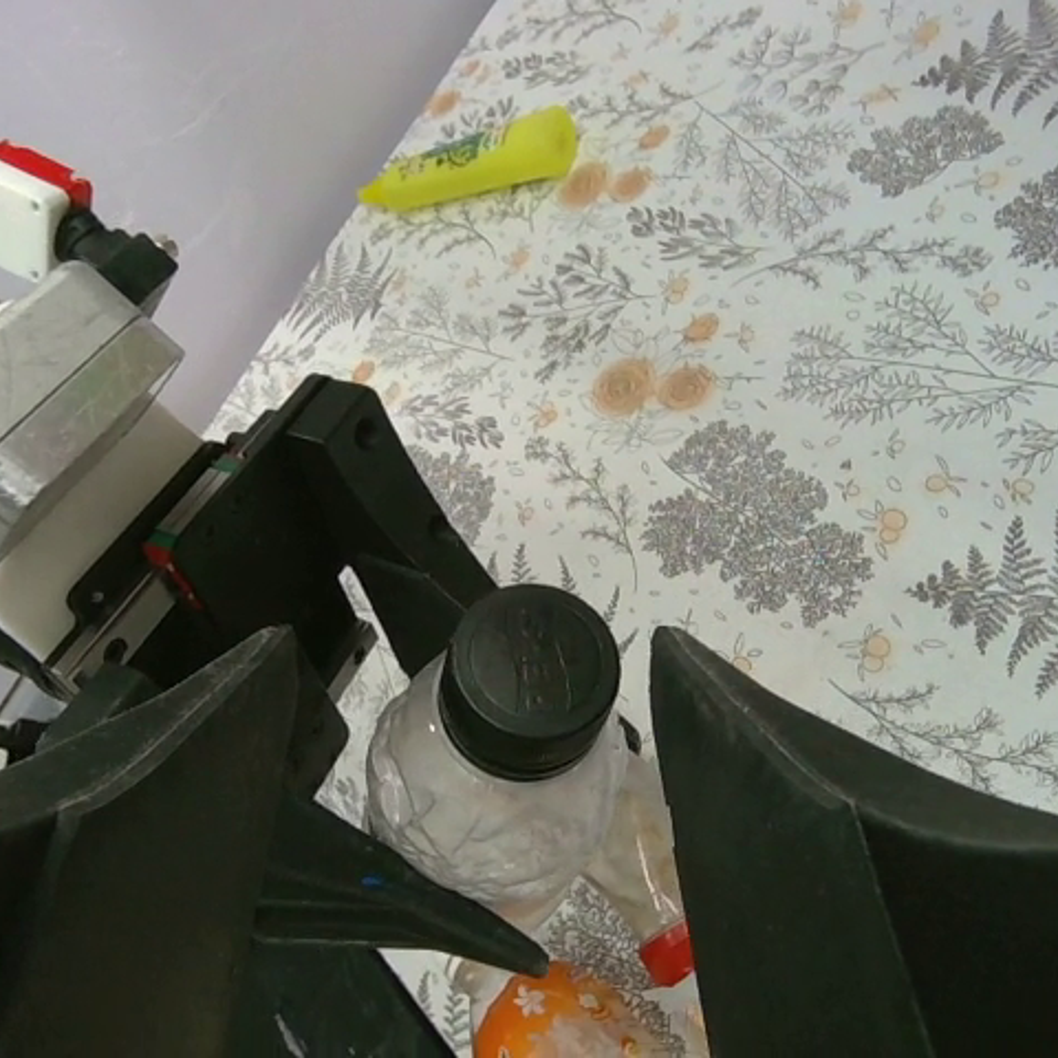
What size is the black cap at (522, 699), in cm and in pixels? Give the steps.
Actual span ~ 3.3 cm
Endpoints: (493, 772), (564, 594)
Apparent span = sqrt((564 - 493)**2 + (772 - 594)**2) = 192 px
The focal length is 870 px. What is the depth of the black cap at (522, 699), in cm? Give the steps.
Distance from the camera = focal length * actual span / apparent span = 870 * 3.3 / 192 = 15.0 cm
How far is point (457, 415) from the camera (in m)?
0.59
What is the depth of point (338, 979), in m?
0.47
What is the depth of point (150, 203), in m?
0.70
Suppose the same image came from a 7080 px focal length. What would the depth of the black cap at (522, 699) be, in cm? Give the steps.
Distance from the camera = focal length * actual span / apparent span = 7080 * 3.3 / 192 = 121.7 cm
